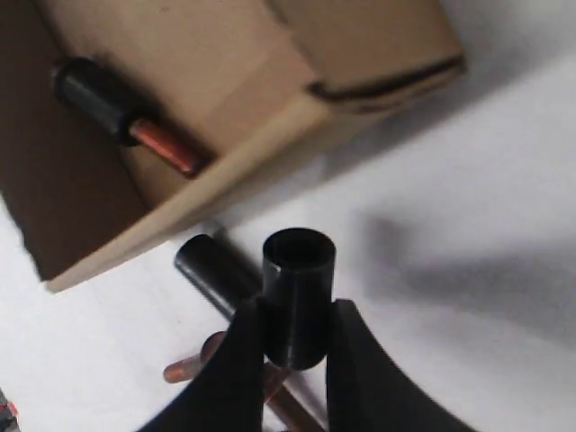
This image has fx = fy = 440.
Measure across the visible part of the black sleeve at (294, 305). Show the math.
Real size ≈ 3.6 cm
Edge pixels: (290, 370), (301, 227)
Apparent size = √((301 - 290)² + (370 - 227)²) = 143 px
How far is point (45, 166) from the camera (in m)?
0.17
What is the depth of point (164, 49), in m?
0.15
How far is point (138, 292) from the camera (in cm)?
24.6
